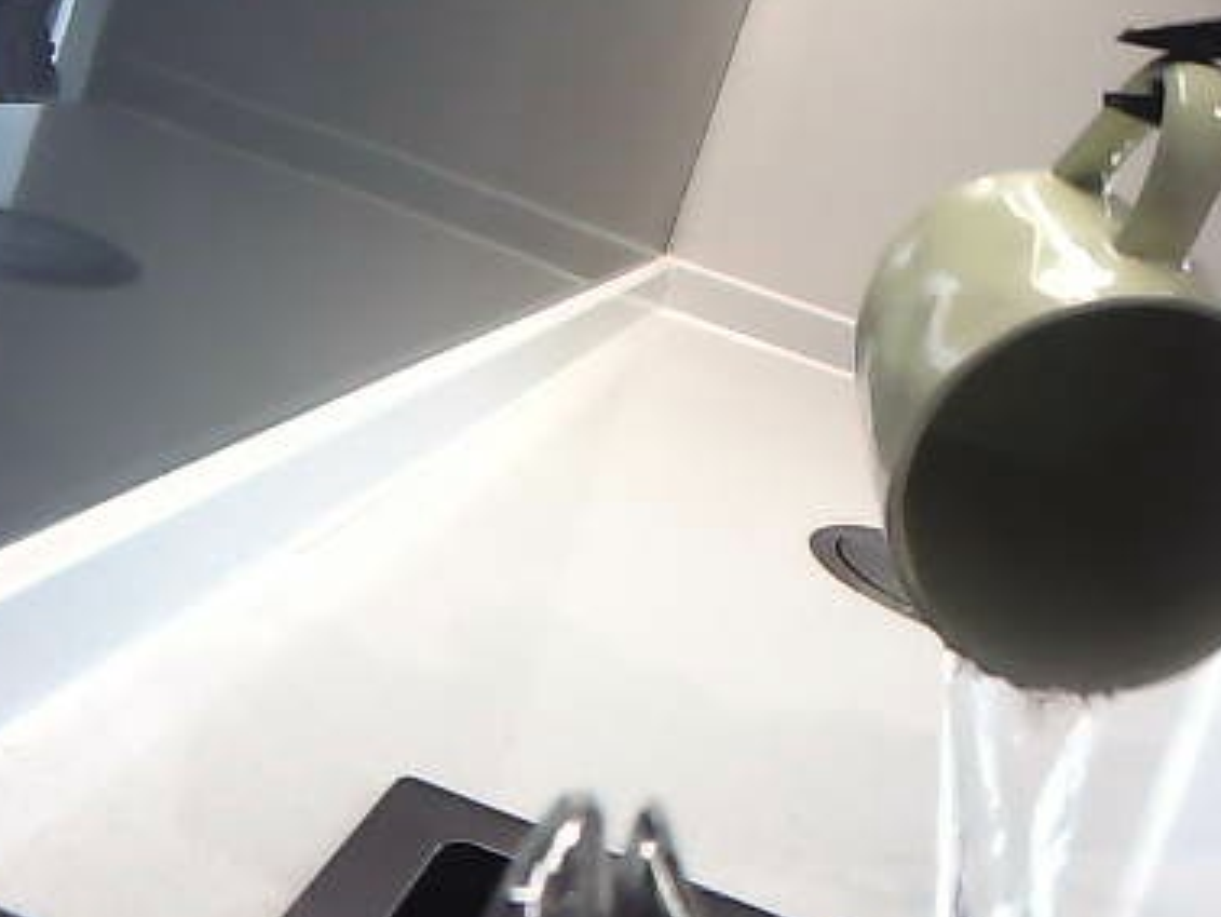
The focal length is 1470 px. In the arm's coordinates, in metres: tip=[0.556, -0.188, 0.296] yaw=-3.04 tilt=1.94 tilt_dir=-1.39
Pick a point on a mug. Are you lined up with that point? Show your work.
Mug: pixel (1099, 439)
Spot straight below the gripper: below the picture
Offset right in the picture: about 0.097 m
Offset up in the picture: about 0.262 m
Picture right, in the arm's axes = (cos(yaw), sin(yaw)) = (cos(-3.04), sin(-3.04)) = (-0.995, -0.101)
Picture up, in the arm's axes = (-sin(yaw), cos(yaw)) = (0.101, -0.995)
Move = offset right * picture right + offset up * picture up = 0.097 * (-0.995, -0.101) + 0.262 * (0.101, -0.995) = (-0.070, -0.270) m
Goal = tip + move = (0.556, -0.188) + (-0.070, -0.270) = (0.486, -0.458) m
Distance to move = sqrt((-0.070)^2 + (-0.270)^2) = 0.279 m
Lined up (within 0.02 m)? 0.279 >= 0.02, so no
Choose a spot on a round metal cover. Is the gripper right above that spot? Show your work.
Round metal cover: pixel (11, 244)
Spot straight below the gripper: below the picture
Offset right in the picture: about -0.197 m
Offset up in the picture: about 0.322 m
Picture right, in the arm's axes = (cos(yaw), sin(yaw)) = (cos(-3.04), sin(-3.04)) = (-0.995, -0.101)
Picture up, in the arm's axes = (-sin(yaw), cos(yaw)) = (0.101, -0.995)
Move = offset right * picture right + offset up * picture up = -0.197 * (-0.995, -0.101) + 0.322 * (0.101, -0.995) = (0.229, -0.300) m
Goal = tip + move = (0.556, -0.188) + (0.229, -0.300) = (0.785, -0.488) m
Distance to move = sqrt(0.229^2 + (-0.300)^2) = 0.377 m
Lined up (within 0.02 m)? 0.377 >= 0.02, so no
